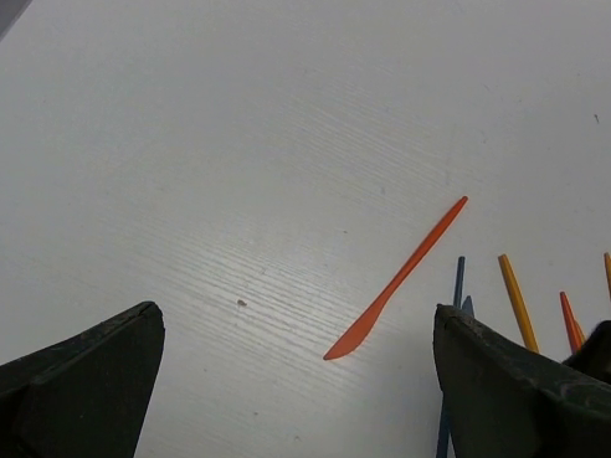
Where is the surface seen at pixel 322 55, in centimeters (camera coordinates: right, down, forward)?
(1.5, -15.6, 44.7)

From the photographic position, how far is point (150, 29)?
41.8cm

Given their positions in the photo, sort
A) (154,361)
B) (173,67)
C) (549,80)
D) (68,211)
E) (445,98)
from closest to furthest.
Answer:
1. (154,361)
2. (68,211)
3. (173,67)
4. (445,98)
5. (549,80)

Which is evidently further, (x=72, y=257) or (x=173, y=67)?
(x=173, y=67)

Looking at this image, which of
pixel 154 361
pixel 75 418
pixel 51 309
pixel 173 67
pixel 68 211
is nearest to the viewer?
pixel 75 418

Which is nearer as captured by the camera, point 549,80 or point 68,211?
point 68,211

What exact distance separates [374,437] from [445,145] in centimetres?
25.9

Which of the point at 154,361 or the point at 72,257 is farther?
the point at 72,257

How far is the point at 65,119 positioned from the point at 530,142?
410 millimetres

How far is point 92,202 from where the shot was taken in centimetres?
36.0

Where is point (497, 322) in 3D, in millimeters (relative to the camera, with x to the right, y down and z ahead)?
(160, 78, 399)

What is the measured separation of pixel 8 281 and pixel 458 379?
1.050 feet

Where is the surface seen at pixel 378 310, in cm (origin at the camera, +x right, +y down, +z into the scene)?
(5.7, 6.5, 38.0)

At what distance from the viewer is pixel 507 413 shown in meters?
0.089

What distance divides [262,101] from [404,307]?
8.17 inches

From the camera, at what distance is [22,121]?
36.9 centimetres

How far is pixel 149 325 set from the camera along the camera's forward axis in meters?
0.138

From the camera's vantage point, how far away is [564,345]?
40.6 centimetres

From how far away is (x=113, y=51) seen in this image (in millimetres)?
404

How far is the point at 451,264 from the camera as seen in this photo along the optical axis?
0.407 meters

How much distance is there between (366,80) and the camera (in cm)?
44.9

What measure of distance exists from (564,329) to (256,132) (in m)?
0.312

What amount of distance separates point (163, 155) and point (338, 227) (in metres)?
0.148
